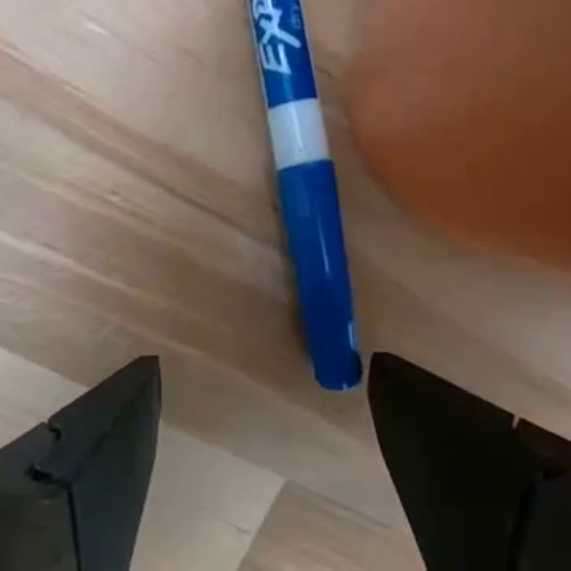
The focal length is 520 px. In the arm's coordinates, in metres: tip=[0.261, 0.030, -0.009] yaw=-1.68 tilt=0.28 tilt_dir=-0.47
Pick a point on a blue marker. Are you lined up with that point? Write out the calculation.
Blue marker: at (305, 172)
Where the gripper would land: (264, 364)
Error right in the image ≈ 0.006 m
Error up in the image ≈ 0.042 m
Image right, in the arm's axes = (cos(yaw), sin(yaw)) = (cos(-1.68), sin(-1.68)) = (-0.109, -0.994)
Image up, in the arm's axes = (-sin(yaw), cos(yaw)) = (0.994, -0.109)
Move = error right × image right + error up × image up = 0.006 × (-0.109, -0.994) + 0.042 × (0.994, -0.109) = (0.041, -0.011) m
New position = tip + move = (0.261, 0.030) + (0.041, -0.011) = (0.302, 0.019) m
Length of the move = √(0.041² + (-0.011)²) = 0.042 m
Lined up (within 0.02 m)? 0.042 ≥ 0.02, so no
